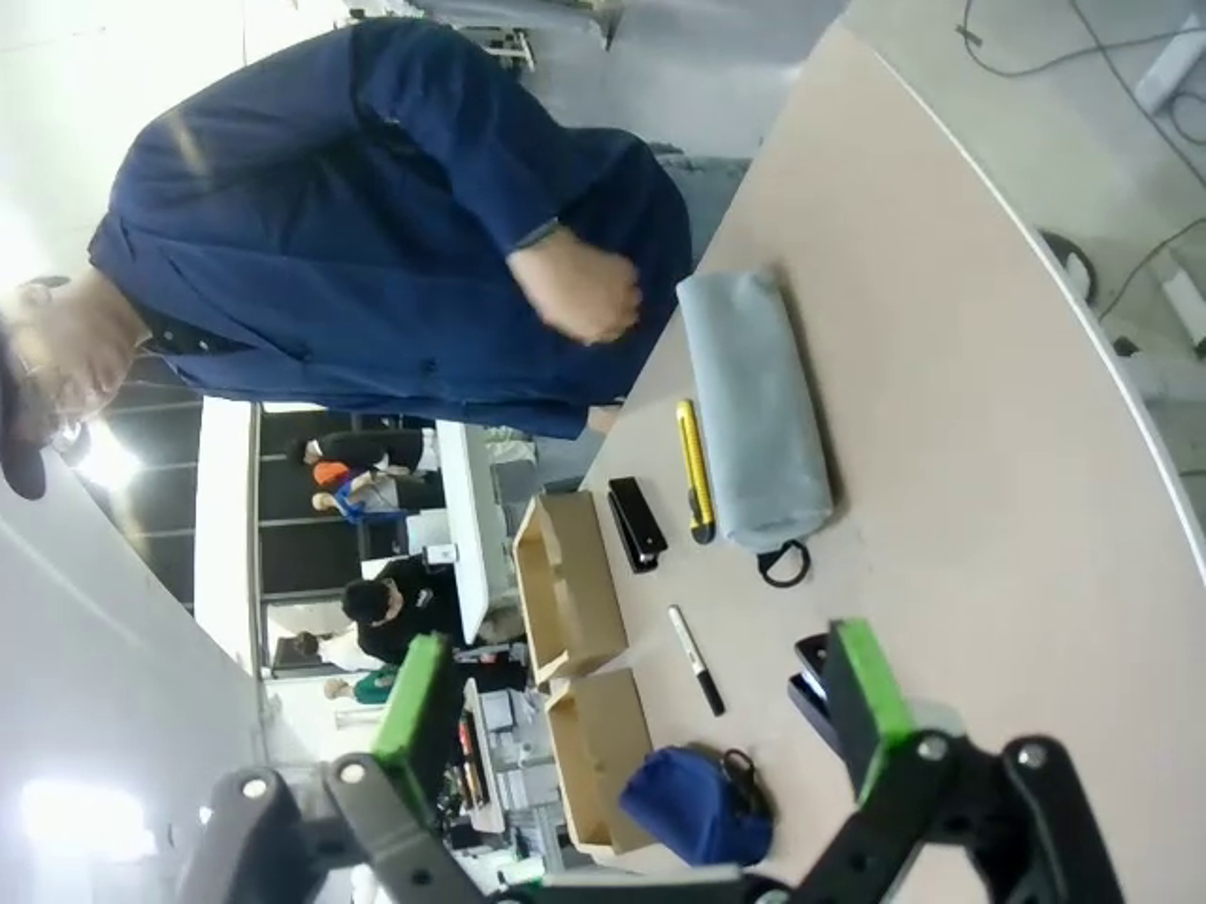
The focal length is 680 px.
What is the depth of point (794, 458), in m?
0.46
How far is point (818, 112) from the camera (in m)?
0.45
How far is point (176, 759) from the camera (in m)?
3.07
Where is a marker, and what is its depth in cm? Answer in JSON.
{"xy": [675, 613], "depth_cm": 73.7}
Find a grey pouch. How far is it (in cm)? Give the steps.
Location: (773, 498)
Edges: (704, 437), (815, 417)
Span in the image = √((815 − 704)² + (437 − 417)²) = 113 px
Physical span ≈ 8.2 cm
Distance = focal length × physical span / span in the image = 680 × 8.2 / 113 = 49.3 cm
